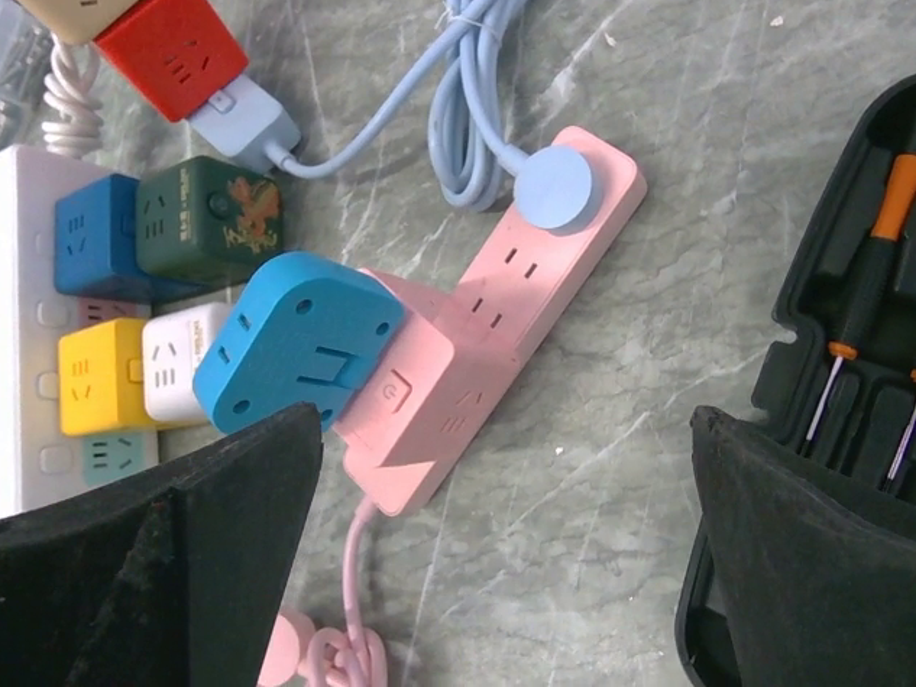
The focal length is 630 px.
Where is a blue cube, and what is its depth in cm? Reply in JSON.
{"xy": [100, 274], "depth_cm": 34.2}
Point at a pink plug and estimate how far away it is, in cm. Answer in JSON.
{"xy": [442, 333], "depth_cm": 23.1}
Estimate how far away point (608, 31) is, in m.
0.31
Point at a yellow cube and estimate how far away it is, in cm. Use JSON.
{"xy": [96, 350], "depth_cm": 33.7}
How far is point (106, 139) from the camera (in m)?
0.46
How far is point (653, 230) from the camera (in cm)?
29.3
